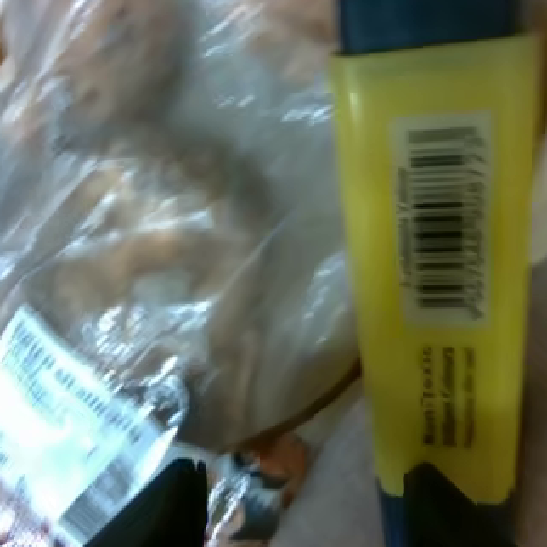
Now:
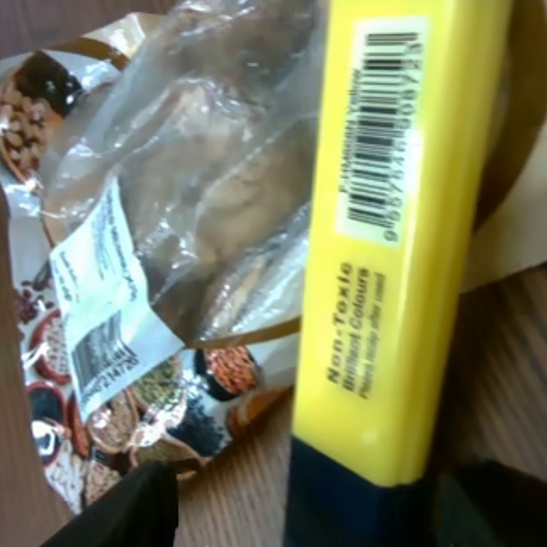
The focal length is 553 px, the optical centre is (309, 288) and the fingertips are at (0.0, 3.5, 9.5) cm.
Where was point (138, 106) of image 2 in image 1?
[12, 209]
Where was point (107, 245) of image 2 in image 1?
[52, 388]
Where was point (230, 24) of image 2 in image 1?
[118, 78]
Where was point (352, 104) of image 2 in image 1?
[402, 203]
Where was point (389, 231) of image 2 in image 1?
[474, 311]
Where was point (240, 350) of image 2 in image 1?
[285, 437]
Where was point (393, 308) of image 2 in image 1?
[489, 370]
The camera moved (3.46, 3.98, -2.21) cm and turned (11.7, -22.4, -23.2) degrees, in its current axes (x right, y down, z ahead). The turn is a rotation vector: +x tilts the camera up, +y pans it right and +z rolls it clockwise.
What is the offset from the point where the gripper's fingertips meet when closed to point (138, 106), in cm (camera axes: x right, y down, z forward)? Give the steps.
Same point in image 1: (12, 209)
Lens distortion: small
With the camera's turn undone = (12, 209) rotated by (-11.7, 22.4, 23.2) degrees = (277, 267)
Disparity in y = 267 - 106 = 161 px
Pixels from centre = 267 - 288 = -21 px
Depth = (focal length * move down - pixels from centre * move ahead) / disparity = (553 * 3.98 - (-21) * (-2.21)) / 161 = (2200.94 - 46.41) / 161 = 2154.53 / 161 = 13.4 cm
Right of the camera = (x - centre x) * depth / focal length = (138 - 309) * 13.4 / 553 = -4.1 cm
Down from the camera = (y - centre y) * depth / focal length = (106 - 288) * 13.4 / 553 = -4.4 cm
Offset = (right, down, depth) - fingertips = (-4.1, -4.4, 13.4) - (0.0, 3.5, 9.5) = (-4.1, -7.9, 3.9) cm
Would the fingertips close on that exact spot? no
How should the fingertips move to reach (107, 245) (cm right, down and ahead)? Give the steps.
Same point in image 1: (52, 388)
Lens distortion: small
With the camera's turn undone = (52, 388) rotated by (-11.7, 22.4, 23.2) degrees = (236, 428)
Disparity in y = 428 - 245 = 183 px
Pixels from centre = 428 - 288 = 140 px
Depth = (focal length * move down - pixels from centre * move ahead) / disparity = (553 * 3.98 - 140 * (-2.21)) / 183 = (2200.94 - (-309.4)) / 183 = 2510.34 / 183 = 13.7 cm
Right of the camera = (x - centre x) * depth / focal length = (107 - 309) * 13.7 / 553 = -5.0 cm
Down from the camera = (y - centre y) * depth / focal length = (245 - 288) * 13.7 / 553 = -1.1 cm
Offset = (right, down, depth) - fingertips = (-5.0, -1.1, 13.7) - (0.0, 3.5, 9.5) = (-5.0, -4.6, 4.2) cm
Would the fingertips close on that exact spot? no
